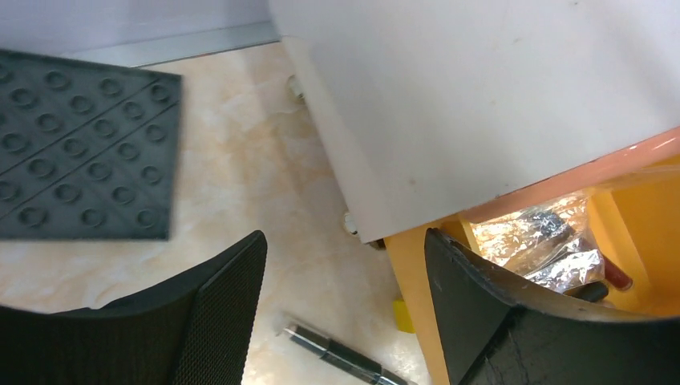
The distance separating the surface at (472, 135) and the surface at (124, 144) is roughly 24cm.
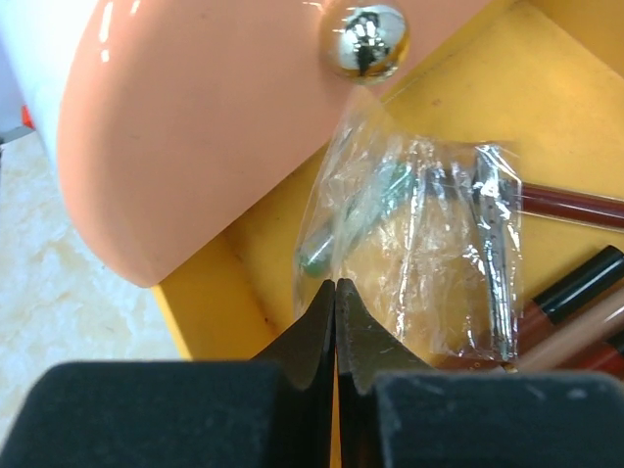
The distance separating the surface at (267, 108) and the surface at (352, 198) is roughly 8cm.
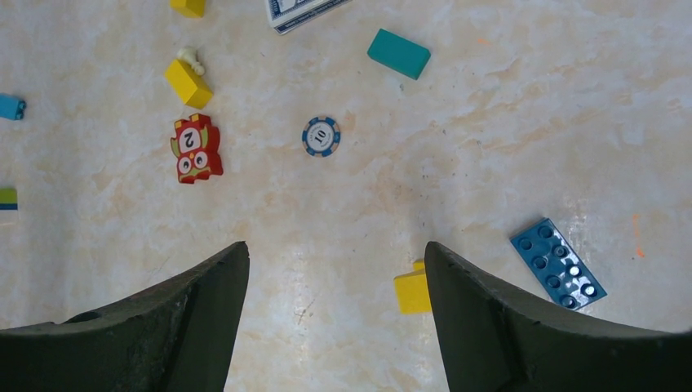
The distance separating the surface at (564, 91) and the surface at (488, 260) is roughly 14cm.
